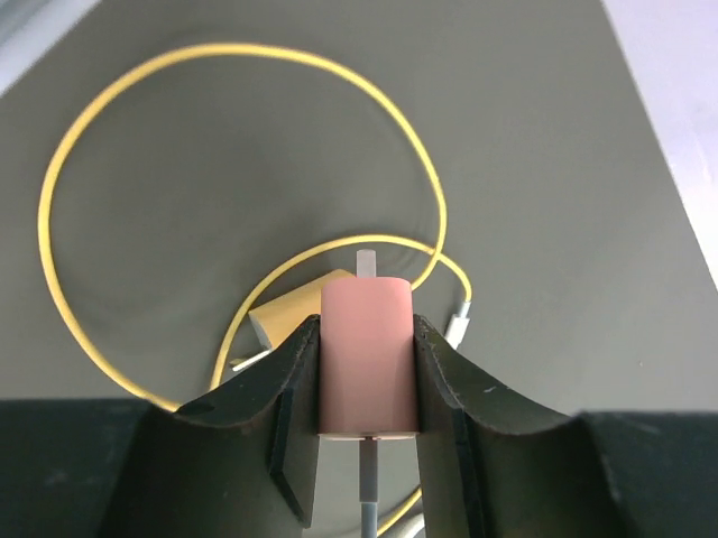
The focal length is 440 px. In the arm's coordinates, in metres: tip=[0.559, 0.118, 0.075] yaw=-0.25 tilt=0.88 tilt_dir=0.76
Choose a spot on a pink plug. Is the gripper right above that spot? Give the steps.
Pink plug: pixel (368, 360)
Going straight down, the gripper lands at: (308, 299)
Offset right in the image ≈ -0.016 m (as if seen from straight overhead; perspective puts the point's pixel right of the landing spot)
Offset up in the image ≈ 0.000 m
Image right, in the arm's axes = (cos(yaw), sin(yaw)) = (cos(-0.25), sin(-0.25)) = (0.969, -0.247)
Image up, in the arm's axes = (-sin(yaw), cos(yaw)) = (0.247, 0.969)
Move = offset right × image right + offset up × image up = -0.016 × (0.969, -0.247) + 0.000 × (0.247, 0.969) = (-0.016, 0.004) m
Target = tip + move = (0.559, 0.118) + (-0.016, 0.004) = (0.543, 0.122) m
Length of the move = √((-0.016)² + 0.004²) = 0.016 m
Lined up (within 0.02 m)? 0.016 < 0.02, so yes
